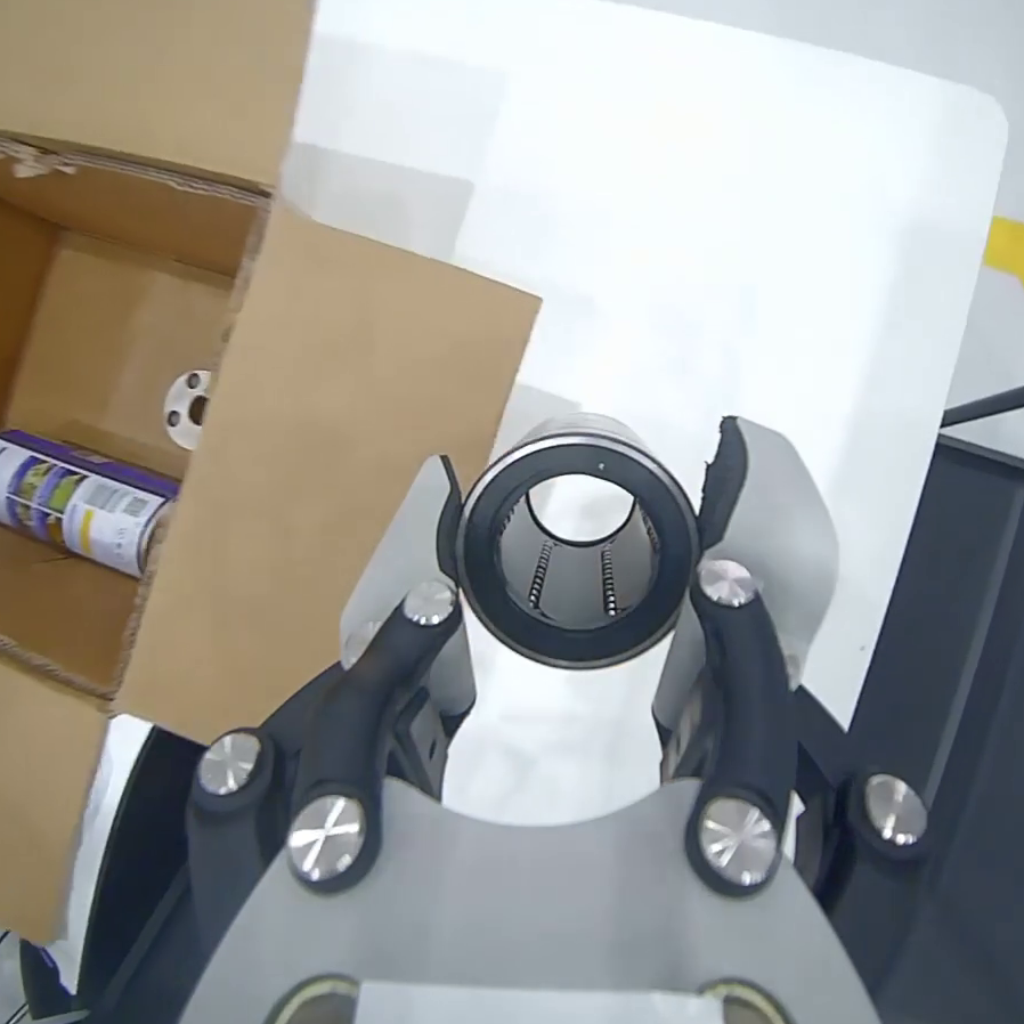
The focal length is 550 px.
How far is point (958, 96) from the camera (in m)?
0.35
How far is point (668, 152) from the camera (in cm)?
36.7
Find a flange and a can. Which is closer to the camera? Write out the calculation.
Flange: at (186, 409), depth ≈ 36.1 cm
Can: at (66, 500), depth ≈ 32.3 cm
Depths: 32.3 < 36.1
Closer to the camera: can
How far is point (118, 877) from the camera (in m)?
0.62
